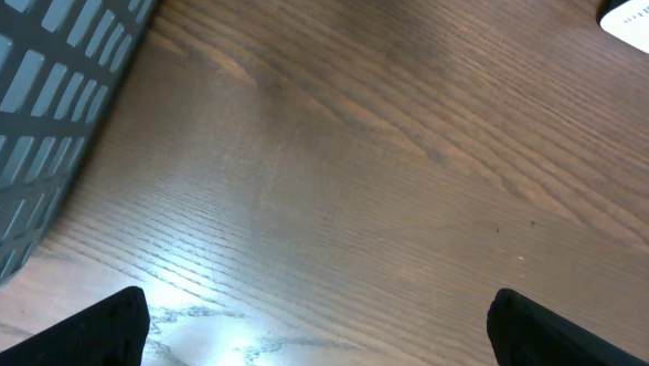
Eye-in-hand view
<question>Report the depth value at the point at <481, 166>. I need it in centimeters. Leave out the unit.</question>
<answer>33.8</answer>
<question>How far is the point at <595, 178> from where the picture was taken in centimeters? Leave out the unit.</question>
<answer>36.7</answer>
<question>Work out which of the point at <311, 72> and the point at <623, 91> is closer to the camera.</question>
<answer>point at <311, 72></answer>
